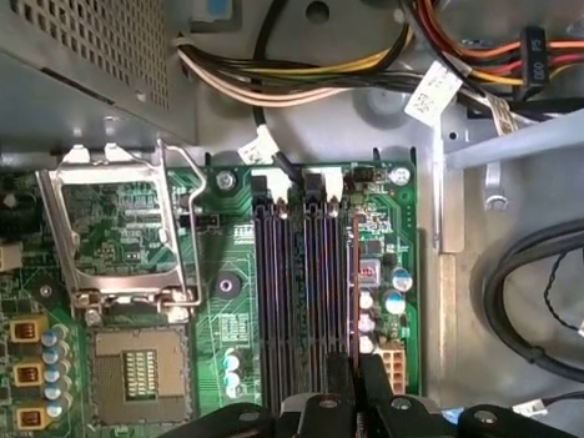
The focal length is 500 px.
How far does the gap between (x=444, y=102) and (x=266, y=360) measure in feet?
0.40

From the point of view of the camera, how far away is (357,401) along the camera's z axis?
13.7 cm

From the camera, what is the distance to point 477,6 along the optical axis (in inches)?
6.27

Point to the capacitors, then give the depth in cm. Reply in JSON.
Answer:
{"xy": [396, 303], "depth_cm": 19.8}

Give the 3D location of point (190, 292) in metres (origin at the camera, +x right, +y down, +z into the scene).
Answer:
(-0.041, 0.030, 0.204)

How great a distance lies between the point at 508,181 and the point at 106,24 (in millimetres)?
172

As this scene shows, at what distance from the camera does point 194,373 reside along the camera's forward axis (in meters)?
0.21

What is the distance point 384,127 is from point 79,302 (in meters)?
0.15

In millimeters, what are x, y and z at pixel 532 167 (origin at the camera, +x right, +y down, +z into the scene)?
(108, -23, 215)

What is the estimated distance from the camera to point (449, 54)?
0.559 ft

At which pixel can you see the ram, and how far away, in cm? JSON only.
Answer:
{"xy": [353, 305], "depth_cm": 19.7}

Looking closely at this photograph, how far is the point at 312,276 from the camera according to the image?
0.20 meters

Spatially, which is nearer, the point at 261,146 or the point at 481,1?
the point at 481,1

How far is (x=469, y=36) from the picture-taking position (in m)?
0.19

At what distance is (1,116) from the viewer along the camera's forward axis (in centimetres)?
13.2

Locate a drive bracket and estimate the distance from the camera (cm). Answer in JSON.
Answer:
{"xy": [580, 122], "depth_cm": 10.0}

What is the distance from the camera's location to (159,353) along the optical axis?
208mm

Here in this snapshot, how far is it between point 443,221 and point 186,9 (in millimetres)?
139
